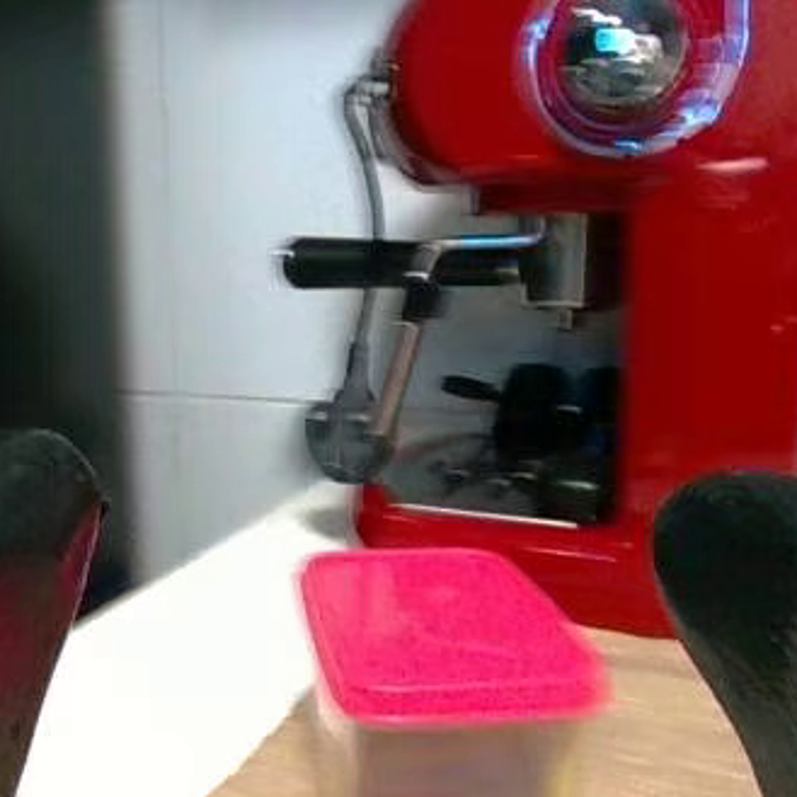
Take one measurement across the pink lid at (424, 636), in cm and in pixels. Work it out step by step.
Physical size ≈ 6.6 cm
Endpoints: (312, 640), (581, 632)
Apparent size = √((581 − 312)² + (640 − 632)²) = 269 px
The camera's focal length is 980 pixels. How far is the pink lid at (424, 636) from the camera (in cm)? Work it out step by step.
Depth = focal length × physical size / apparent size = 980 × 6.6 / 269 = 24.0 cm
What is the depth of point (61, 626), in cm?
9.3
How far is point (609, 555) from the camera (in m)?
0.404
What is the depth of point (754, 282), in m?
0.371
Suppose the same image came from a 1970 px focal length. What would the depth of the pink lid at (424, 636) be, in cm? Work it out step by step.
Depth = focal length × physical size / apparent size = 1970 × 6.6 / 269 = 48.3 cm
